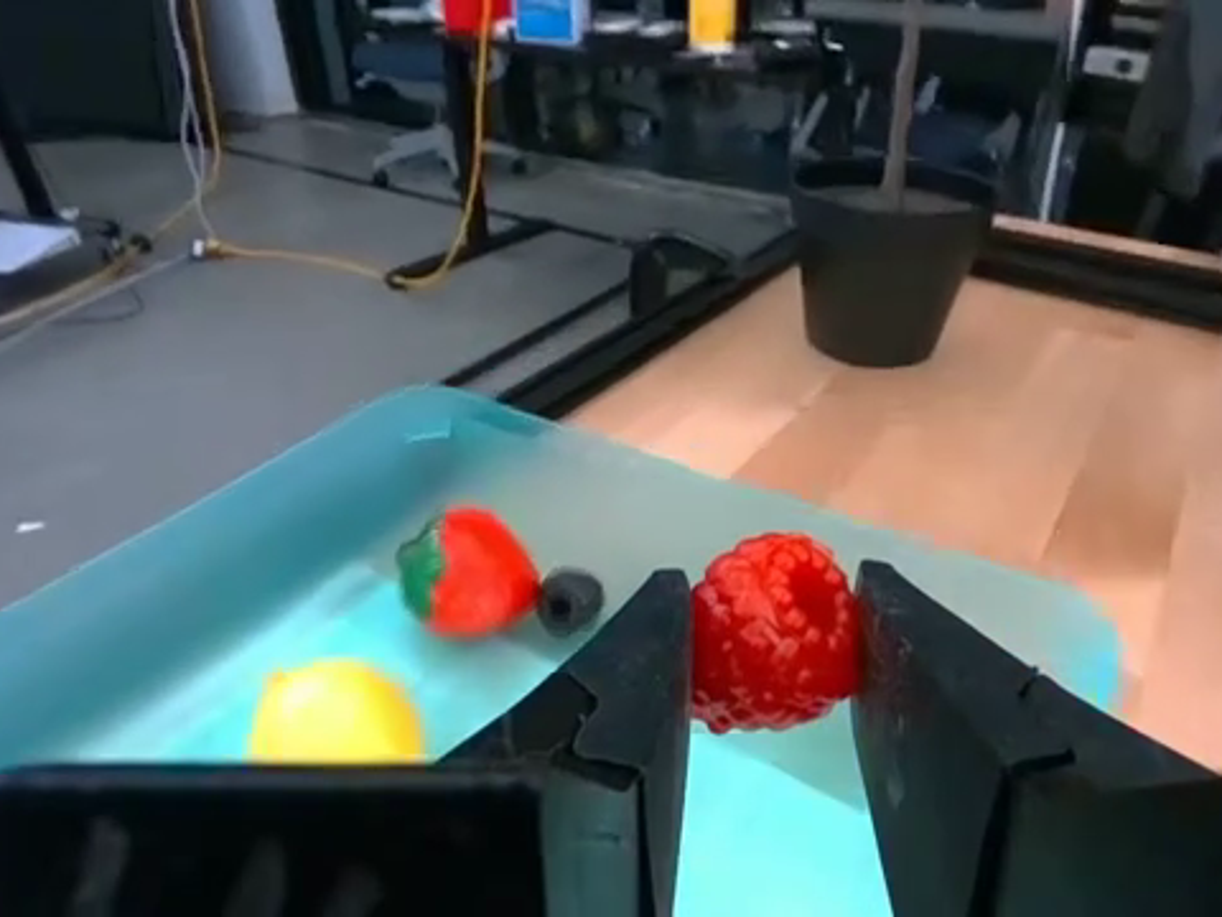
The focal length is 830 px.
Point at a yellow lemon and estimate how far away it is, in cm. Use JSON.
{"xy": [334, 709], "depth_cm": 21.8}
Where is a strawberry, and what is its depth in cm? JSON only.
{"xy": [462, 566], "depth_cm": 27.4}
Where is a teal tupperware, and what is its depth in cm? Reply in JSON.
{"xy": [179, 587], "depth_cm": 24.8}
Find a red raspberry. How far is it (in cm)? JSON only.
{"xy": [772, 632], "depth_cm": 9.6}
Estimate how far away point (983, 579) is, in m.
0.233
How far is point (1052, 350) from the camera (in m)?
0.530
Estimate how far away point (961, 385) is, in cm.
48.6
